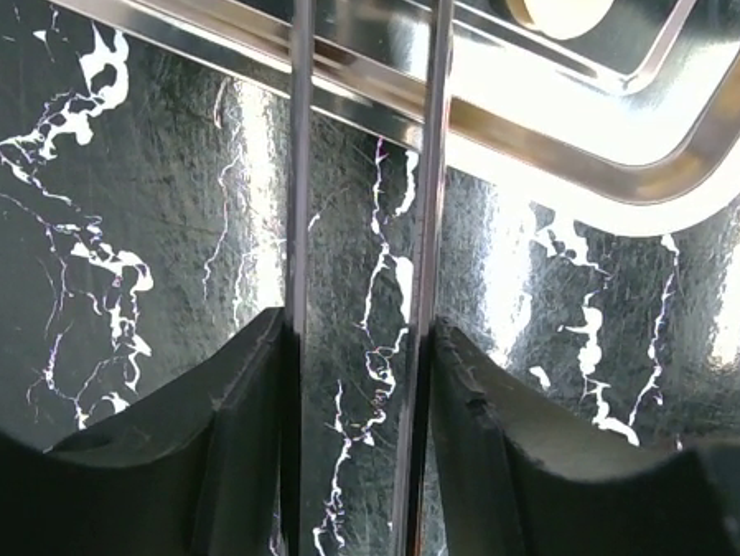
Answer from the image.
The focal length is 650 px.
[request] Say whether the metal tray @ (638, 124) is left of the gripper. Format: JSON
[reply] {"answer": false}
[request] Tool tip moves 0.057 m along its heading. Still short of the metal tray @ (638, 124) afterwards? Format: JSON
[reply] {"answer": true}
